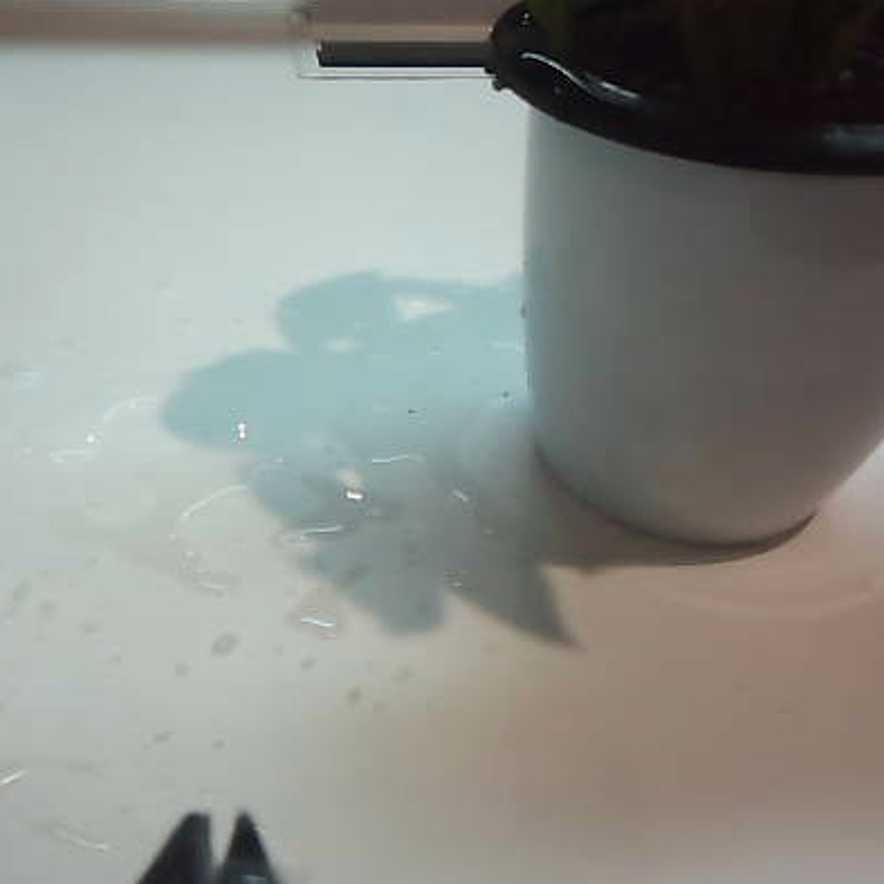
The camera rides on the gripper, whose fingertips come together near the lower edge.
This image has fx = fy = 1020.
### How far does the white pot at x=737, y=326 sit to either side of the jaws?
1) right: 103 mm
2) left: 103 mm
1

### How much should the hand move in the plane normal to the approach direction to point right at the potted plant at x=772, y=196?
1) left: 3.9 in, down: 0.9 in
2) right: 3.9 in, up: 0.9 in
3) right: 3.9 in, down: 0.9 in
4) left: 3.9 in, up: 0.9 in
2

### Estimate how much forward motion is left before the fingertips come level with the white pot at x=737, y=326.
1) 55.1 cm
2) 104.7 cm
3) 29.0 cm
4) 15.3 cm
4

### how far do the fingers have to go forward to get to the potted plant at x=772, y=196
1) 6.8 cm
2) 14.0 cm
2

